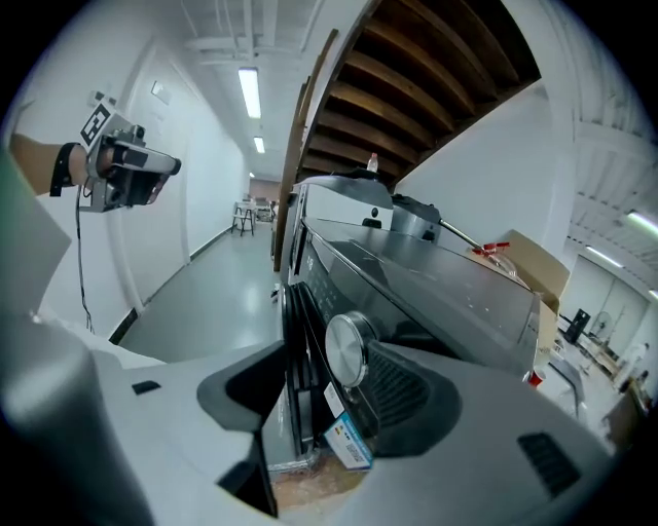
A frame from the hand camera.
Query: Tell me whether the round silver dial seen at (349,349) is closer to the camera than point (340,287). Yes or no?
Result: Yes.
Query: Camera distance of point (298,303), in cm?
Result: 32.4 centimeters.
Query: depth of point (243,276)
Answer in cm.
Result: 165.0 centimeters.
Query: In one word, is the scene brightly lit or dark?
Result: Bright
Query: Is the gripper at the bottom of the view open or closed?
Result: The gripper is open.
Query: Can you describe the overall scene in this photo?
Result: A wide fisheye view shows a gripper in front of a dark appliance with a round silver knob, with pots and a cardboard box nearby. On the left, a person's arm holds a handheld device with a square black-and-white marker beside a white hallway. Wooden stairs rise overhead, and a cluttered work area is visible on the right.
